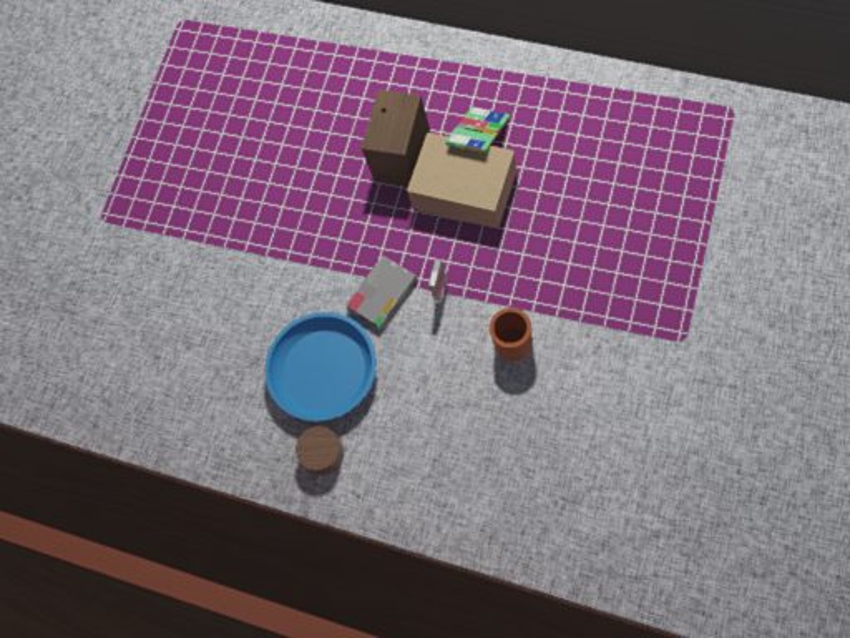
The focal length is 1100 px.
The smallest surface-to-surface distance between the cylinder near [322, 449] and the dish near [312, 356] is 0.7 cm.
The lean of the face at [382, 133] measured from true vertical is 90 degrees.
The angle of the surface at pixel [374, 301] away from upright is 90 degrees.
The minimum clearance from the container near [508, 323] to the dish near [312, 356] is 12.0 cm.
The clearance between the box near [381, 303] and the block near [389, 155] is 8.9 cm.
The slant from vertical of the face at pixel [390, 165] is 0 degrees.
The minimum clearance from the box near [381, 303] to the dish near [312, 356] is 1.2 cm.
